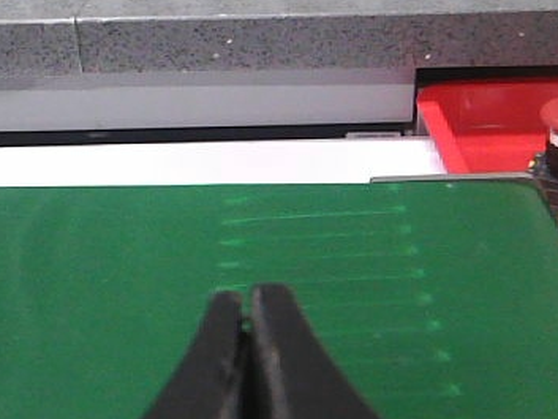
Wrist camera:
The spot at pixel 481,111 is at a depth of 53 cm.
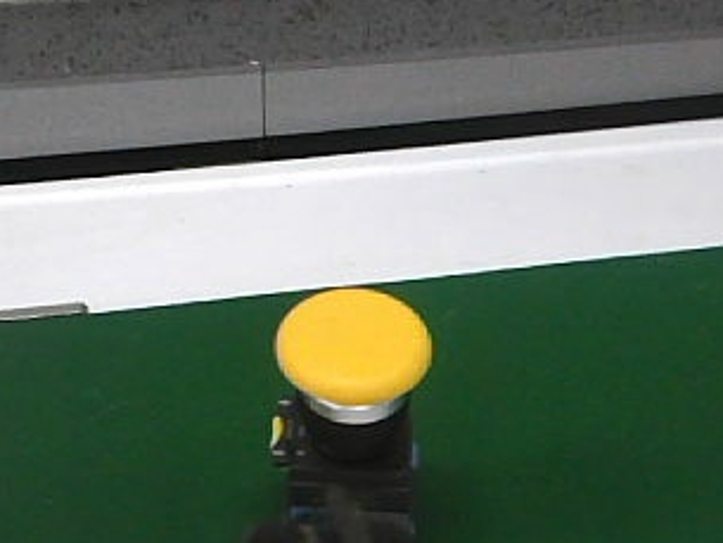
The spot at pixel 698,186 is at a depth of 57 cm.
